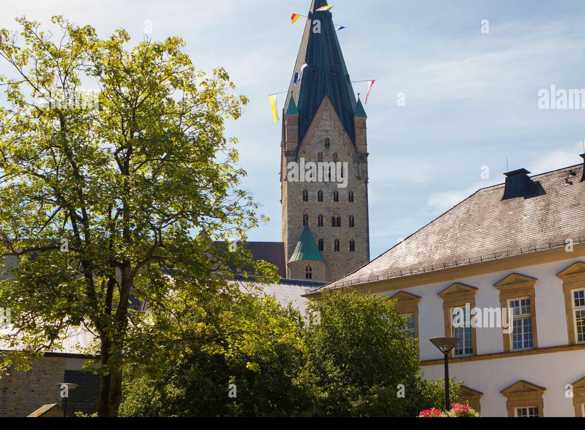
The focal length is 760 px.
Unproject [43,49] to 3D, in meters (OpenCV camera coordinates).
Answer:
(-7.30, -4.87, 22.58)

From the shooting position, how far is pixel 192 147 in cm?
2240

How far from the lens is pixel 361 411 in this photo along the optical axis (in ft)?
82.0

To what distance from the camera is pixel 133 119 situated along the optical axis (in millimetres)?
21921

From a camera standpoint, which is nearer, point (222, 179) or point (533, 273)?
point (222, 179)

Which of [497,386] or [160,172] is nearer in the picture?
[160,172]

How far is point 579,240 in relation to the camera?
28161 millimetres

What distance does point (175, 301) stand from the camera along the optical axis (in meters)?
23.3

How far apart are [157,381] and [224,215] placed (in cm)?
548

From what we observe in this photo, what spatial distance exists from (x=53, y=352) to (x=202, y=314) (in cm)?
1848

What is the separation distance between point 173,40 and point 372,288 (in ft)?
52.6

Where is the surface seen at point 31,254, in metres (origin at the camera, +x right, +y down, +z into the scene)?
(-7.70, 1.17, 22.82)

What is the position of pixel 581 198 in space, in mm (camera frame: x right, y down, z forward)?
(11772, -681, 30718)

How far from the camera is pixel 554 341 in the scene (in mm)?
28083

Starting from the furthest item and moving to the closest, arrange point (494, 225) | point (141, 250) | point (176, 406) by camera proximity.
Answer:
point (494, 225) → point (176, 406) → point (141, 250)

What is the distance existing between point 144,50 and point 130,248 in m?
6.74

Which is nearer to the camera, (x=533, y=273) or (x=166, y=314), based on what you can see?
(x=166, y=314)

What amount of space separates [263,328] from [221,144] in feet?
19.0

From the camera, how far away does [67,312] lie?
19834 mm

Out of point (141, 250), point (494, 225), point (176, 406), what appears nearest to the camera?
point (141, 250)

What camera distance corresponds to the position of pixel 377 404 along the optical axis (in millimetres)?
25105

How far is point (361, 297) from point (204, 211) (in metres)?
8.73

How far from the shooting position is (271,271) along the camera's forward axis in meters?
23.7
